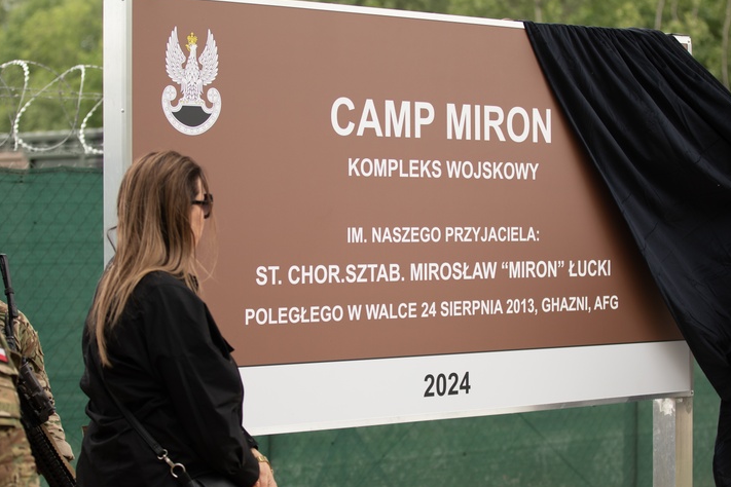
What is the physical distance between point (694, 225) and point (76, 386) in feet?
9.74

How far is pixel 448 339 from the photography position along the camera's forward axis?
3.78 meters

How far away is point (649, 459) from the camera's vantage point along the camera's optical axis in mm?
6917

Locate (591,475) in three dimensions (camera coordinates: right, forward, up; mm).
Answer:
(1436, 6761, -1472)

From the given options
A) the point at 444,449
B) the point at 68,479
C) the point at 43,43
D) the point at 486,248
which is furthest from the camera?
the point at 43,43

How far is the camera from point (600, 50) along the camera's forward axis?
13.5 feet

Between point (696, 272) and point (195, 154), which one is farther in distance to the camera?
point (696, 272)

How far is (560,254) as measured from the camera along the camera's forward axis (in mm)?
4005

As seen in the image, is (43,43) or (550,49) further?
(43,43)

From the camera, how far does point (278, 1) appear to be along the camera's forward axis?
3479 millimetres

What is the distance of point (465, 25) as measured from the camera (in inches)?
152

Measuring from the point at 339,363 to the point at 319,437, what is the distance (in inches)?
95.6

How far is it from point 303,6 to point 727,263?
1.97 metres

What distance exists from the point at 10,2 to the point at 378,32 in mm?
67913

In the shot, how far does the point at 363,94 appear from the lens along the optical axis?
3650 mm

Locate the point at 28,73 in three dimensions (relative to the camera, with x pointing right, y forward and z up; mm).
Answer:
(-1521, 4922, 768)

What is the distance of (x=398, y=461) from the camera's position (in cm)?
618

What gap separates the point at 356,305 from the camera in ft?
11.9

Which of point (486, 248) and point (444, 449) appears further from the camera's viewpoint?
point (444, 449)

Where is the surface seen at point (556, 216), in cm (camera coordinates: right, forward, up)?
(72, 401, 10)

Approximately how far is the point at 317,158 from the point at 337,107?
20 cm

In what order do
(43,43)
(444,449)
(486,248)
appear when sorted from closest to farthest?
(486,248)
(444,449)
(43,43)

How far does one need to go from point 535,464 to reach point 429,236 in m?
3.27
